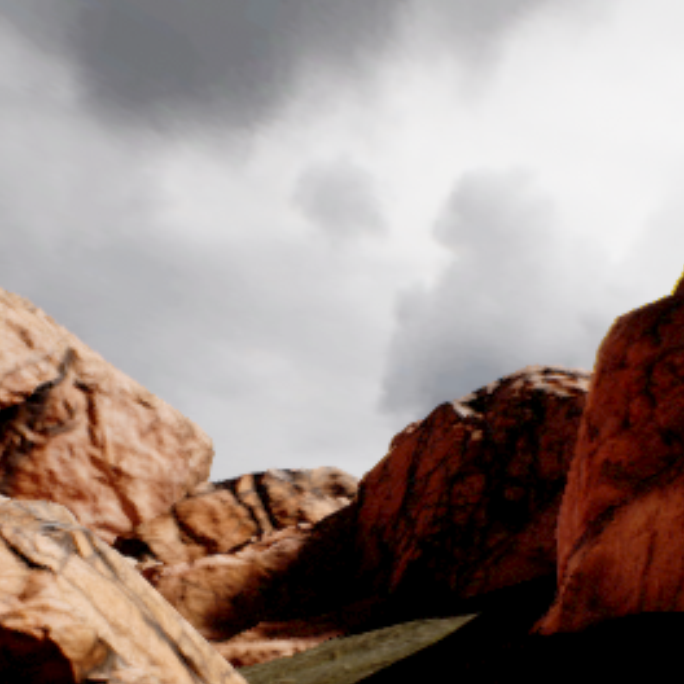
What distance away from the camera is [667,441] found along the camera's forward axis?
1442cm

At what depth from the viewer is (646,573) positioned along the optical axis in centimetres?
1317

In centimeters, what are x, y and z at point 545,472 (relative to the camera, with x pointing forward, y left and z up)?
(3281, -795, -542)

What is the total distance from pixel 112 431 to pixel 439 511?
3766 centimetres

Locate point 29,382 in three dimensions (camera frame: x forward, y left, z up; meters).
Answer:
(58.41, 22.27, -3.25)

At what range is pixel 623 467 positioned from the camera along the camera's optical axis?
1497 centimetres

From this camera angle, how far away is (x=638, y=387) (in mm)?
14940

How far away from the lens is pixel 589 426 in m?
16.3

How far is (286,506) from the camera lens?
6442 centimetres

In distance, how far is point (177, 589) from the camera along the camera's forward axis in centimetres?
3228

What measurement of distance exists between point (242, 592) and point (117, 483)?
31380mm

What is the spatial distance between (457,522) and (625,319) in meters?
17.2

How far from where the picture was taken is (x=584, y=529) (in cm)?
1597

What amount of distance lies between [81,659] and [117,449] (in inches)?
1922

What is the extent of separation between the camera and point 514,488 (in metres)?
32.4

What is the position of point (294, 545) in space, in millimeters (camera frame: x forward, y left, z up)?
(37595, 2250, -9695)

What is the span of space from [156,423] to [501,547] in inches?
1643
